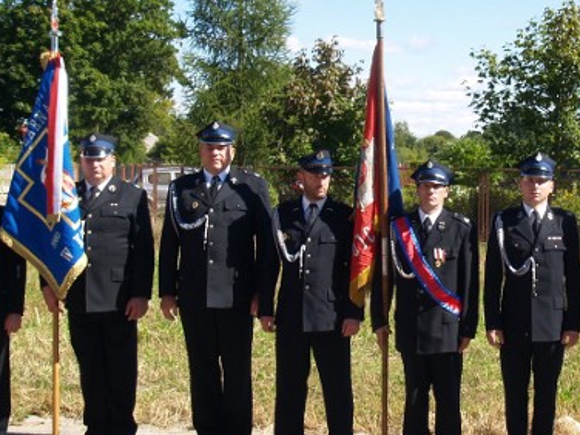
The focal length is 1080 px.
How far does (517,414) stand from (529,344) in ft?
1.32

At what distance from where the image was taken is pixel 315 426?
7293mm

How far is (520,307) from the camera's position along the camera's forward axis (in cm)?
595

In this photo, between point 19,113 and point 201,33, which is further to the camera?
point 19,113

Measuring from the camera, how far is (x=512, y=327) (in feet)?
19.7

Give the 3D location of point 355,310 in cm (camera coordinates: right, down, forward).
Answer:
(39, 55, 636)

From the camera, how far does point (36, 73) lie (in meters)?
59.5

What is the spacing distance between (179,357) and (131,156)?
2003 inches

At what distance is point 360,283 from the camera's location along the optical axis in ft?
20.5

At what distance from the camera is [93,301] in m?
6.80

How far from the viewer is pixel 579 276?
596cm

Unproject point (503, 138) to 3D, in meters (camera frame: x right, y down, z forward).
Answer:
(4.08, -1.53, 20.30)

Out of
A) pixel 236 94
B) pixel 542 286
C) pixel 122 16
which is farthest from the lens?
pixel 122 16

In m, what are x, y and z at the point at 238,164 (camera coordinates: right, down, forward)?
(-1.28, -1.35, 27.69)

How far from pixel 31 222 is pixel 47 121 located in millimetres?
695

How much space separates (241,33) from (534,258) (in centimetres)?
2609

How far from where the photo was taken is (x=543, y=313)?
590 cm

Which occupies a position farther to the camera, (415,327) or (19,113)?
(19,113)

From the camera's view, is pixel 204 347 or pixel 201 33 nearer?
pixel 204 347

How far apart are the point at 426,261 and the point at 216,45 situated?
26240 mm

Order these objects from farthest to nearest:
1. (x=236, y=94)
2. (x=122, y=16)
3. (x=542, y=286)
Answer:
(x=122, y=16), (x=236, y=94), (x=542, y=286)

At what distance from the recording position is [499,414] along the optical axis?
7202 mm

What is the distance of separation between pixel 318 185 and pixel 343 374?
1130mm
